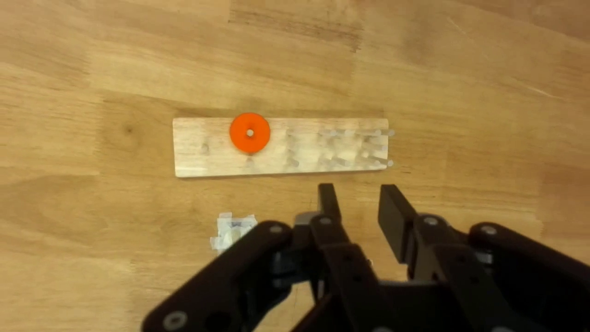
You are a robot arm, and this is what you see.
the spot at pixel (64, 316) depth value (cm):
31
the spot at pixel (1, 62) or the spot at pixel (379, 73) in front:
spot at pixel (1, 62)
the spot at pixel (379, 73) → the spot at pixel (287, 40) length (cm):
10
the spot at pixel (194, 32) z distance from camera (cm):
31
